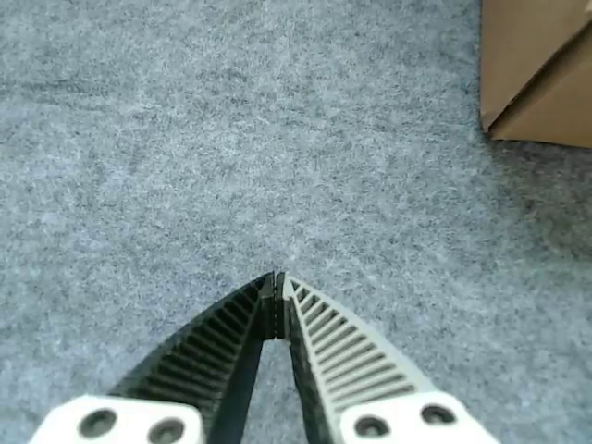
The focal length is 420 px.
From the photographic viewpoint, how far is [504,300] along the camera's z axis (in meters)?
0.14

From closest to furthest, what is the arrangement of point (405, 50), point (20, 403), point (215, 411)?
point (215, 411), point (20, 403), point (405, 50)

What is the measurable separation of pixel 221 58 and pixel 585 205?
141 mm

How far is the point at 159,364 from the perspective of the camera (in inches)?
3.57

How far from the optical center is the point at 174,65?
0.16 metres

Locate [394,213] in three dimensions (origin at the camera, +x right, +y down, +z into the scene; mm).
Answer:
(34, -3, 145)

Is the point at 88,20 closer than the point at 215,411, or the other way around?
the point at 215,411

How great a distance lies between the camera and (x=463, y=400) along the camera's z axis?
0.13m

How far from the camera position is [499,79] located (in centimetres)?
13.7

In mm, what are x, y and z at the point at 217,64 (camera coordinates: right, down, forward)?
(-30, -61, 161)

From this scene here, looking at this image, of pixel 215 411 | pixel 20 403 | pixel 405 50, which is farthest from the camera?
pixel 405 50

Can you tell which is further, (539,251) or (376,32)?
(376,32)

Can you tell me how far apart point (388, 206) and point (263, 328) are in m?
0.06

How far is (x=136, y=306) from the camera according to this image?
140mm

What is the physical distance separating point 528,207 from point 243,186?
0.10 metres

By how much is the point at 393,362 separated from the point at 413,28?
13.0 centimetres

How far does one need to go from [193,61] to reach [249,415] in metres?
0.13

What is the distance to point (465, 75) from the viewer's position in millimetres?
157

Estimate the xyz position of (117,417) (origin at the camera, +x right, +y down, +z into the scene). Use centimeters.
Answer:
(-3.0, 3.3, 7.1)

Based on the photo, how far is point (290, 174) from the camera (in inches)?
5.88

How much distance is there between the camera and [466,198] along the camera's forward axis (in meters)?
0.15

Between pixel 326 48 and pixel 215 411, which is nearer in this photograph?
pixel 215 411

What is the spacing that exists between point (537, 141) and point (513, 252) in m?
0.04
